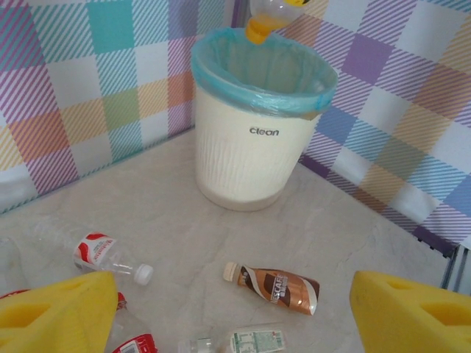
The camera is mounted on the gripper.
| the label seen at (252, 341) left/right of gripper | right |
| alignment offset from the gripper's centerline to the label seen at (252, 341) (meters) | right: 0.030, down: 0.312 |
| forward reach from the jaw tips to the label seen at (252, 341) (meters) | 0.193 |
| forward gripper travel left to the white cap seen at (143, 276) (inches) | 11.0 |
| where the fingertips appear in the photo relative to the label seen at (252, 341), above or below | above |
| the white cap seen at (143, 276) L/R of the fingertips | left |
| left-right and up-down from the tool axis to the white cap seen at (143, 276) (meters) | left: 0.142, down: 0.274 |
